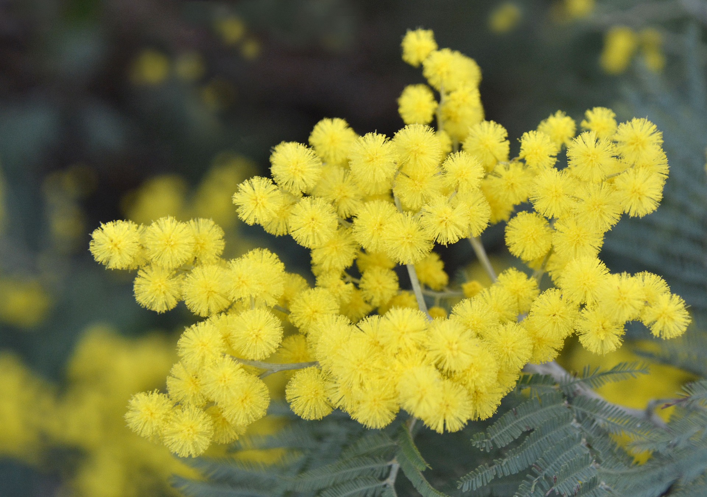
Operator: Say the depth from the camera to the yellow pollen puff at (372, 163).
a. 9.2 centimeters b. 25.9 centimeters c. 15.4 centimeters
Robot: a
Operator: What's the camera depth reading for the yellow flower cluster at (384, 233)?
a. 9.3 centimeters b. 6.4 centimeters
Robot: a
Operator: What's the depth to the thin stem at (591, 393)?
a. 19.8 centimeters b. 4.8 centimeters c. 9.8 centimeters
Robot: c
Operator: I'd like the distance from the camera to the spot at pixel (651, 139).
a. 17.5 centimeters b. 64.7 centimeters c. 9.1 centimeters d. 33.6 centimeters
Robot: c
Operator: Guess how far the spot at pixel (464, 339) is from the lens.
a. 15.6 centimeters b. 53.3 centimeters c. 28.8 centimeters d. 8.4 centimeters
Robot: d
